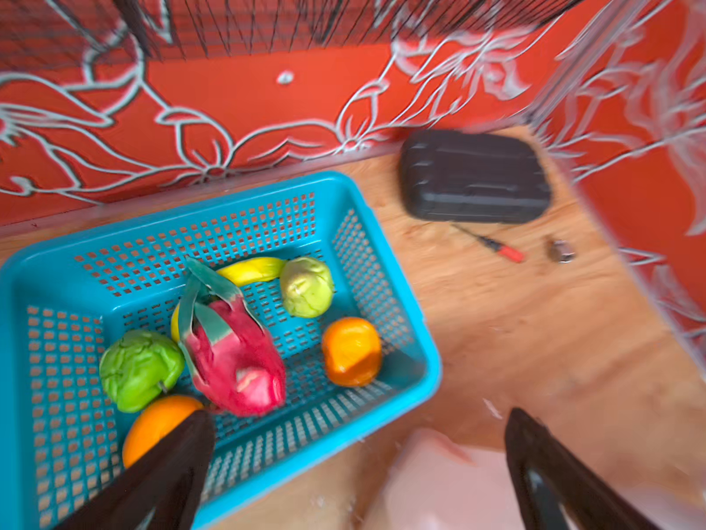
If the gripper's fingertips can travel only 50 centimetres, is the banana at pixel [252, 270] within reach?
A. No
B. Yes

B

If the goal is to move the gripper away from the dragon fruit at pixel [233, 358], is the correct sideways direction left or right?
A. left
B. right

B

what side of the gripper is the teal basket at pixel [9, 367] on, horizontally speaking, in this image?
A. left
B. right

A

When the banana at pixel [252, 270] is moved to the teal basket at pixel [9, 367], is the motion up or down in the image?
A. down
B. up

A

